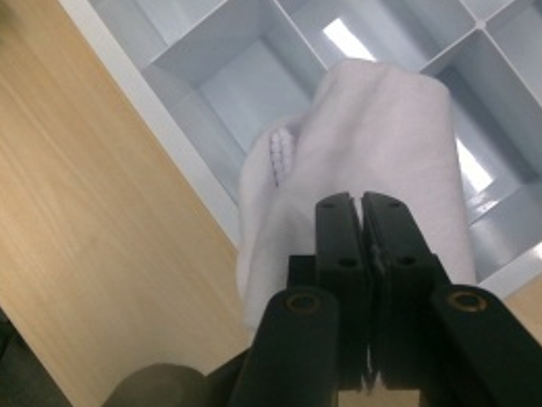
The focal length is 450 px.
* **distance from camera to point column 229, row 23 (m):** 0.204
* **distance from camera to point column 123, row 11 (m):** 0.207
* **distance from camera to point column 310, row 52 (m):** 0.192
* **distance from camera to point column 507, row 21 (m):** 0.209
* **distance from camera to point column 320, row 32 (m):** 0.232
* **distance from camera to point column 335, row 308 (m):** 0.067
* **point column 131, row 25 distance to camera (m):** 0.205
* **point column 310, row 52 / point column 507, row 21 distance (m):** 0.103
